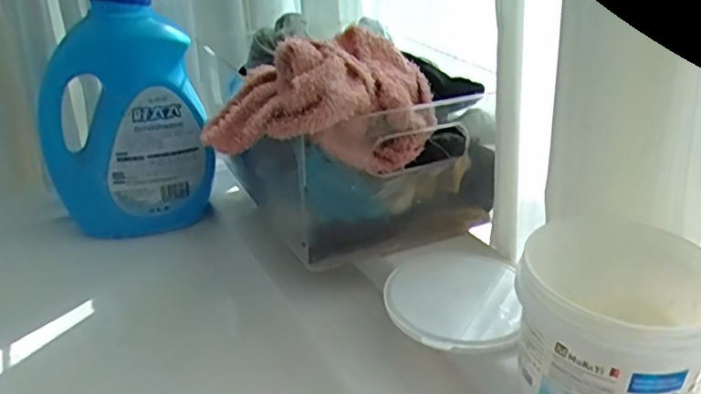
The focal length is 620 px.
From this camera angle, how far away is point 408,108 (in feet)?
1.67

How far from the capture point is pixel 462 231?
0.60 m

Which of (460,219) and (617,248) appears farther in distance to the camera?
(460,219)

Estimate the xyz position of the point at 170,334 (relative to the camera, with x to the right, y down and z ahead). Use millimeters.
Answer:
(-181, 138, 626)

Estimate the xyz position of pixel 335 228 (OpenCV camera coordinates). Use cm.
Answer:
(-1.3, 2.7, 52.8)

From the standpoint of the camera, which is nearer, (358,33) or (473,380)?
(473,380)

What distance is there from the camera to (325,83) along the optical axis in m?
0.45

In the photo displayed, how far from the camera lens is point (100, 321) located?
1.869ft

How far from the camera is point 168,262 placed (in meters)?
0.65

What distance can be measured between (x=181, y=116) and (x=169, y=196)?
0.09 metres

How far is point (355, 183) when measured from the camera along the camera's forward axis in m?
0.52

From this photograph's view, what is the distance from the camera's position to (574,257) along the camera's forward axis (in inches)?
17.99

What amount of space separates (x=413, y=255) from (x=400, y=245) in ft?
0.06

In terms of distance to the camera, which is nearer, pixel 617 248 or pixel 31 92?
pixel 617 248

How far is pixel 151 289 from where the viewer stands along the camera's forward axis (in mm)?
621

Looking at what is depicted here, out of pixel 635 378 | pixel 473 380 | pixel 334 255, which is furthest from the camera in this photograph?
pixel 334 255

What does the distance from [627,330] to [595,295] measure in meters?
0.12

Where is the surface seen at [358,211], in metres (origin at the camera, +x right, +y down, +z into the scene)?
(0.007, 0.012, 0.531)

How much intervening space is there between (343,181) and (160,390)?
286 millimetres

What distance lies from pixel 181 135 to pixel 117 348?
0.23m

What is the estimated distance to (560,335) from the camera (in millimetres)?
365

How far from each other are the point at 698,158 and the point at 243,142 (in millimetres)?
315

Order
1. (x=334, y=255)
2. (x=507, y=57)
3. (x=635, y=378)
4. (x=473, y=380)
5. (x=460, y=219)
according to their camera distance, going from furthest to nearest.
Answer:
(x=460, y=219), (x=334, y=255), (x=507, y=57), (x=473, y=380), (x=635, y=378)
